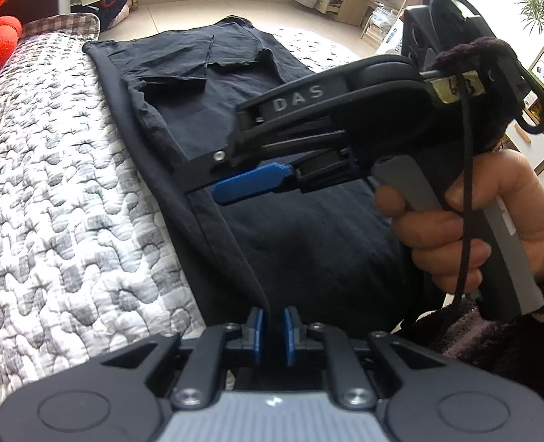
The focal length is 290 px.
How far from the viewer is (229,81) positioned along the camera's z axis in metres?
0.30

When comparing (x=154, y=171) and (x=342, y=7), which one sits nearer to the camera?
(x=154, y=171)

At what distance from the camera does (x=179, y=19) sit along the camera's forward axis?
131.5 centimetres

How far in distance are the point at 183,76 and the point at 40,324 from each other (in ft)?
0.87

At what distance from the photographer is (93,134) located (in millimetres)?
220

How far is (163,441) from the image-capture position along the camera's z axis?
41mm

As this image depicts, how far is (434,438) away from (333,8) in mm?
2507

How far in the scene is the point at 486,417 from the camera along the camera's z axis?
0.129ft

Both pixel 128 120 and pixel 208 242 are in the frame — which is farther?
pixel 128 120

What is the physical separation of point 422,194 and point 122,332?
0.19 metres

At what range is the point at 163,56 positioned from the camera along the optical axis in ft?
0.97

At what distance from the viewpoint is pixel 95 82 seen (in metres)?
0.26

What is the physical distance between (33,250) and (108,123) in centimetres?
14.0

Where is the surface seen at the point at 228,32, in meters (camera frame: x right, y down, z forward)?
(-0.067, -0.298, 0.377)

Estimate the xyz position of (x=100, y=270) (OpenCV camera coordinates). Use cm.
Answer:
(-11.2, 3.0, 16.1)

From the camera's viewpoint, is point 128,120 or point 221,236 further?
point 128,120

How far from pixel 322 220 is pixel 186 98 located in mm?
183

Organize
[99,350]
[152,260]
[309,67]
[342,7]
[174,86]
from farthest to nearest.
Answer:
[342,7]
[309,67]
[174,86]
[152,260]
[99,350]

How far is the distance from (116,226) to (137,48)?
0.28 m

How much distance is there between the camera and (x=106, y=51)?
0.29 m

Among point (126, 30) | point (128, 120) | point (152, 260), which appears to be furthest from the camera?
point (126, 30)

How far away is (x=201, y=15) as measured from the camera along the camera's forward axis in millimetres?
1392

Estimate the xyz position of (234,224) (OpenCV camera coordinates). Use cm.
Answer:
(-2.6, 0.2, 19.7)
